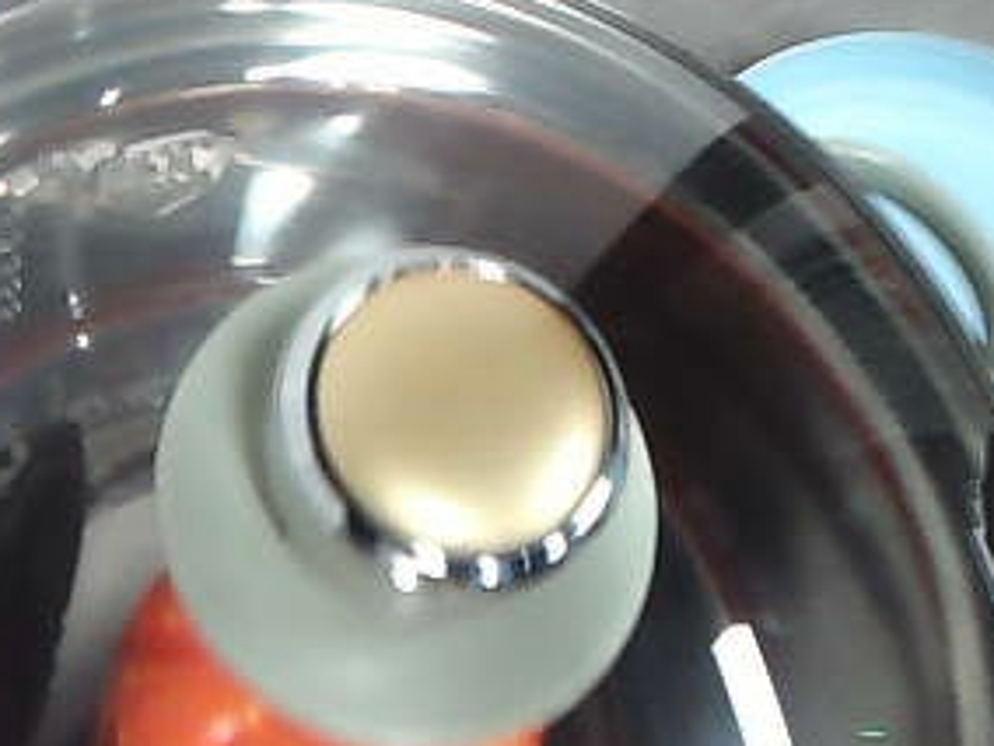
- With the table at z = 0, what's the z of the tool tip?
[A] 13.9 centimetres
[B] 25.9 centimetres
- [B]
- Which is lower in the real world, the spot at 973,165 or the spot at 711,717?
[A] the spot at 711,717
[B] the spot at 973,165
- [B]
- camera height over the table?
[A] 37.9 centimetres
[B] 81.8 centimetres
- [A]
